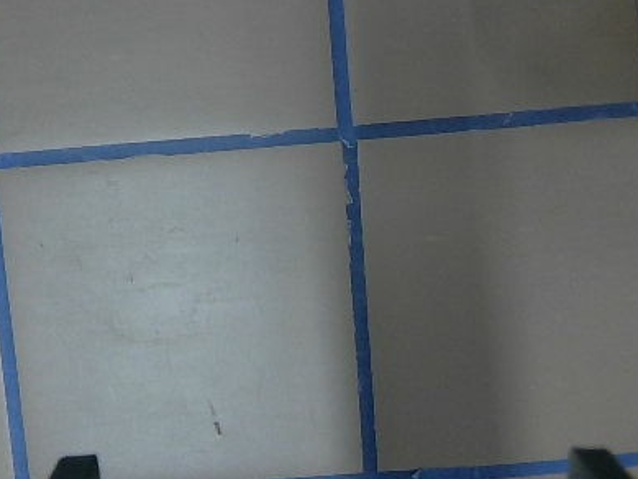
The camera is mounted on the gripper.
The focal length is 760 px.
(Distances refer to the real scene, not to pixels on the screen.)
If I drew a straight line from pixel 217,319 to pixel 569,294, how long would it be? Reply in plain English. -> About 9.3 inches, straight-line.
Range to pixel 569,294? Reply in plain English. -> Pixel 569,294 sits about 20.7 inches away.
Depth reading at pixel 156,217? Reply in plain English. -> 19.8 inches.
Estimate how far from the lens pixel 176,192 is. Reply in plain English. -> 19.7 inches or so.
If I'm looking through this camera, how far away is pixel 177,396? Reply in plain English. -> I'd say 20.7 inches.
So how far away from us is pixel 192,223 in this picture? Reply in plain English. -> 19.9 inches.
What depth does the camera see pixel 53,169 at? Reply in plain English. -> 19.4 inches.
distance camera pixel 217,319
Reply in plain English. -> I'd estimate 20.3 inches.
